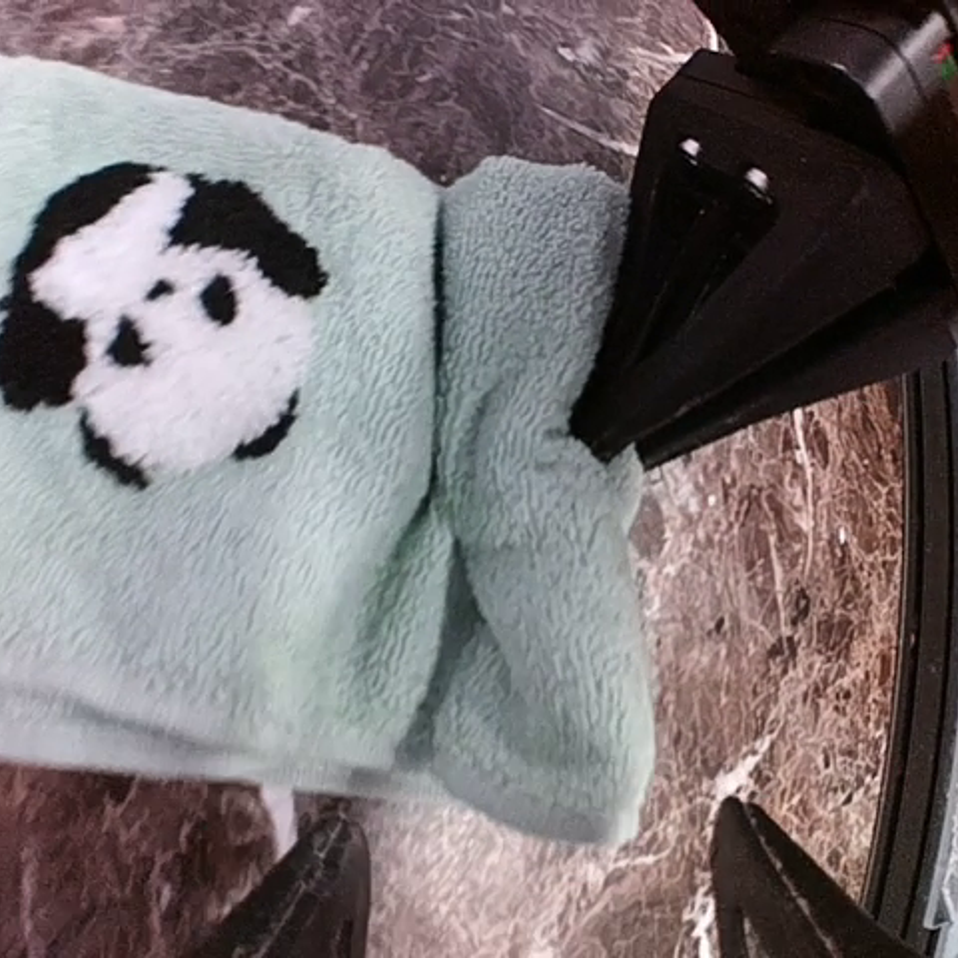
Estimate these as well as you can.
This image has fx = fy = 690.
To tow the fuzzy black-and-white motif further from the centre of the photo, which side of it should the rope be tied to, right or left? -> left
Is the fuzzy black-and-white motif's pixel x-coordinate greater than half the image width? -> no
